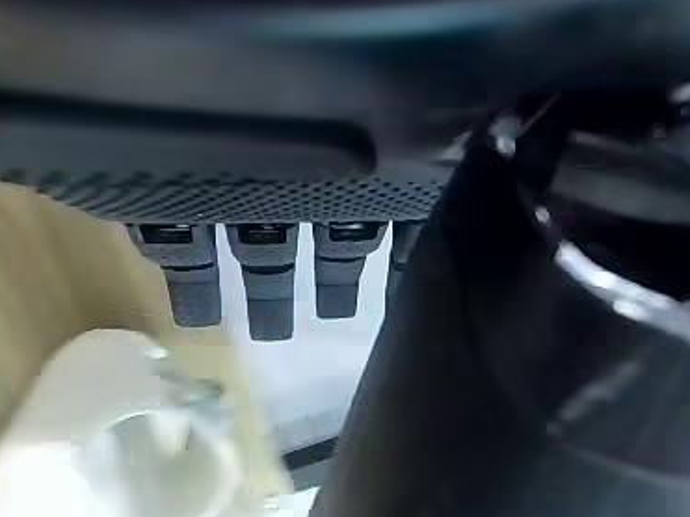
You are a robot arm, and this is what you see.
distance from camera to pixel (413, 490):
0.065 meters
pixel (192, 203) or pixel (265, 255) farther away:
pixel (265, 255)
pixel (192, 203) to pixel (265, 255) straight line:
0.055 meters
